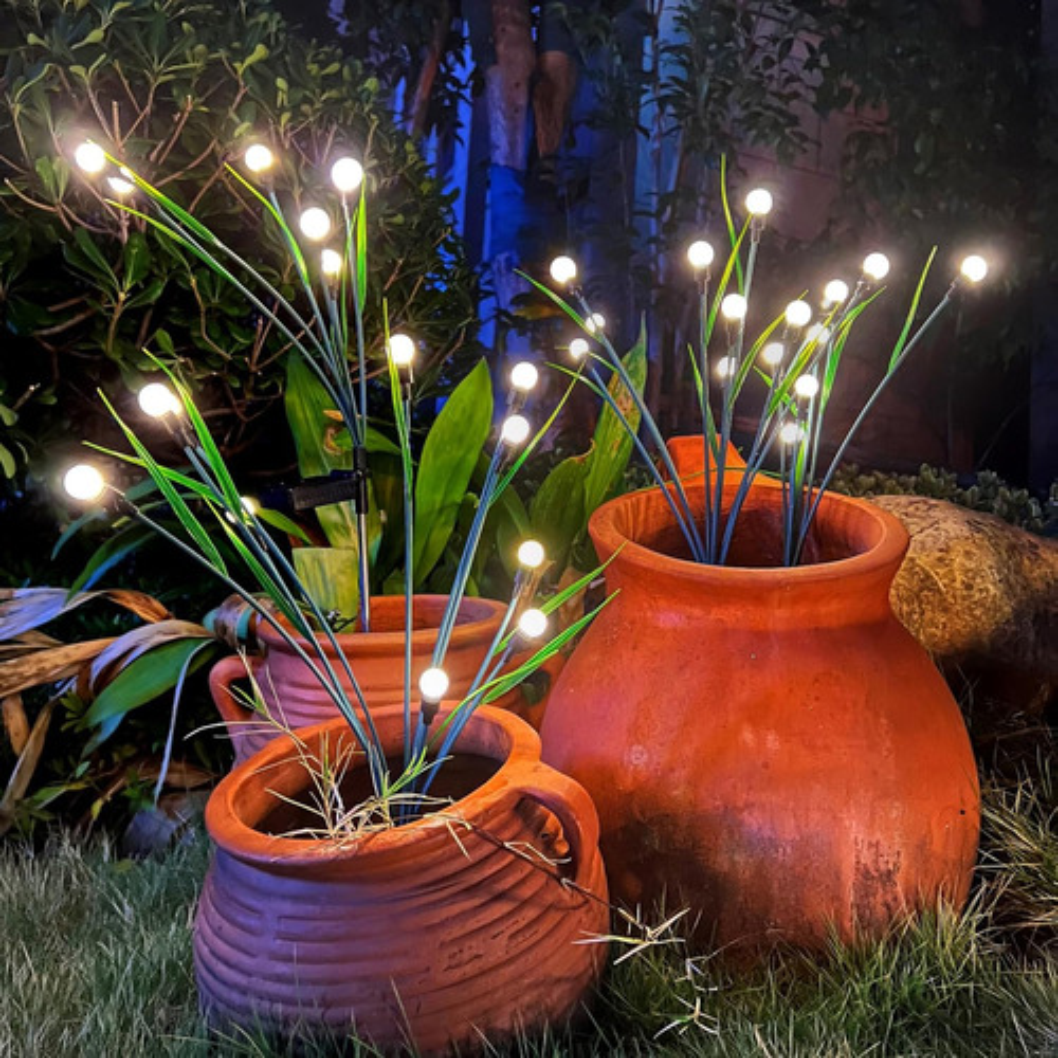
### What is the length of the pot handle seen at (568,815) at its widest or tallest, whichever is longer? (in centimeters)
9.4

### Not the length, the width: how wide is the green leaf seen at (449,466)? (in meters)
0.056

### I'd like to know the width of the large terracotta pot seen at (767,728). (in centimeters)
38.2

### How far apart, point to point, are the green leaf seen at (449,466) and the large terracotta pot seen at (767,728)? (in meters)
0.586

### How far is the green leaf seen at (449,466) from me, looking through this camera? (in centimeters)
164.4

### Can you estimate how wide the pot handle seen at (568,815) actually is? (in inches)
1.0

